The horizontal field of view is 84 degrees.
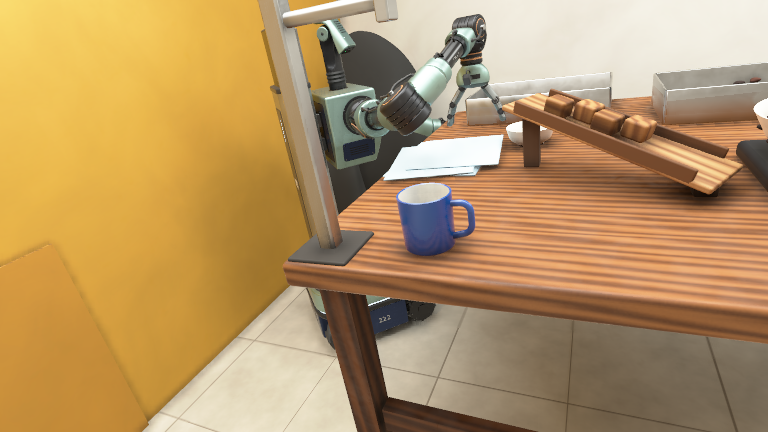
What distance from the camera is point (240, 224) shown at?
1827 millimetres

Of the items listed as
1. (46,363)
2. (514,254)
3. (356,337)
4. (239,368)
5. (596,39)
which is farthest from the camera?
(596,39)

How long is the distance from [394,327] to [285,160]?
96.2cm

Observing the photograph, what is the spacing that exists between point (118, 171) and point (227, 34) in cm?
73.7

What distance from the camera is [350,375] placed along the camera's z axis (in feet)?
2.88

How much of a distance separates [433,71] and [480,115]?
1.510ft

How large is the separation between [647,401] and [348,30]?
2271mm

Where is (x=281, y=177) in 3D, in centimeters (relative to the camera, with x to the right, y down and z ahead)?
(-49.4, -18.5, 206.1)

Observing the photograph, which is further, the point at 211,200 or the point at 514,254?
the point at 211,200

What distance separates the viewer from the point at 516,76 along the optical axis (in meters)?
2.24

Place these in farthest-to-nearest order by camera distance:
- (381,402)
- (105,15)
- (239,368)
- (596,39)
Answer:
(596,39)
(239,368)
(105,15)
(381,402)

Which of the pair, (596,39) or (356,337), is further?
(596,39)

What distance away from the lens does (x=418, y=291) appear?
25.79 inches

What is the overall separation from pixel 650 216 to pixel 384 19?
0.52 meters

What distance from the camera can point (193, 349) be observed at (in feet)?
5.34

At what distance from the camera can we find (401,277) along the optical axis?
2.162 ft

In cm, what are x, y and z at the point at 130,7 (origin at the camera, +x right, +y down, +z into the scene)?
(-81.2, -66.8, 137.0)

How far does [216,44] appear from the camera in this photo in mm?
1685

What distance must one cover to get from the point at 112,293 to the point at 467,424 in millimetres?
1147

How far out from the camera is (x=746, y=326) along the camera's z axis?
0.48m

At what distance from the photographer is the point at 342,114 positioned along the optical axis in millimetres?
1373

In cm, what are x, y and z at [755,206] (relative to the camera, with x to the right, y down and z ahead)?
(58.1, -1.5, 66.9)

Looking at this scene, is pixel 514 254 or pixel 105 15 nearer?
pixel 514 254
